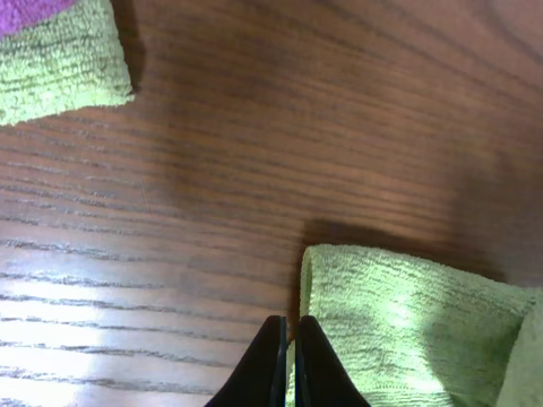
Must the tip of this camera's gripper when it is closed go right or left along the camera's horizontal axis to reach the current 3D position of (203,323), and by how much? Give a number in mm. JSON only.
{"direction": "left", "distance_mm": 35}

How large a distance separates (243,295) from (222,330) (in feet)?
0.064

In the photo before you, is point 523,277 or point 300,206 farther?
point 523,277

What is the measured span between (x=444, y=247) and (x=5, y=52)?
212 millimetres

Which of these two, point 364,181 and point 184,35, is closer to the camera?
point 184,35

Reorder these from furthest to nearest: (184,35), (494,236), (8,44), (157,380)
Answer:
(494,236), (157,380), (184,35), (8,44)

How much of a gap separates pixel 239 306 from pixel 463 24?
18.3 centimetres

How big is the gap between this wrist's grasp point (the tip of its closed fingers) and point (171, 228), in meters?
0.083

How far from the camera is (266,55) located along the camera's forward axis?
160 mm

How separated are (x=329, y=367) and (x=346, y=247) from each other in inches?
4.11

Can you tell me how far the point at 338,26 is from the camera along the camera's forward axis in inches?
6.56

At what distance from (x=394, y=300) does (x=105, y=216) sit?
131 mm

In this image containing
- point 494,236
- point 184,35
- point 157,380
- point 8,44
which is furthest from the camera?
point 494,236

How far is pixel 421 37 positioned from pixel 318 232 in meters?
0.110

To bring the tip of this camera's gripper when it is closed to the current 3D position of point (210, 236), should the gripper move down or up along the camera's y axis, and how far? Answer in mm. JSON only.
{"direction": "up", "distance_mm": 19}

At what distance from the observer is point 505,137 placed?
0.205 metres

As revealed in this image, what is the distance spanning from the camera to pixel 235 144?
16.2 centimetres

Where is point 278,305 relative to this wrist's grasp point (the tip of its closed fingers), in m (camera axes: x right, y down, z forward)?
(0.000, 0.017, 0.086)

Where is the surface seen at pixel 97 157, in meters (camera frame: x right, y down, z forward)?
(-0.068, -0.018, 0.147)

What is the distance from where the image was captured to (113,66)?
12.5 centimetres

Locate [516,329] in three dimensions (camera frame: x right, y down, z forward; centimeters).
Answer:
(12.7, 6.6, 18.3)

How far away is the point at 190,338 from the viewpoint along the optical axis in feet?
0.561

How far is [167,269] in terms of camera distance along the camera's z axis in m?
0.163

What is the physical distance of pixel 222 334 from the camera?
175 millimetres

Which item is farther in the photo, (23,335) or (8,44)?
(23,335)

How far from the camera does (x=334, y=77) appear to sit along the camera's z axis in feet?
0.558

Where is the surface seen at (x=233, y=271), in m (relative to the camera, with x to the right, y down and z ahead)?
(-0.017, 0.032, 0.172)
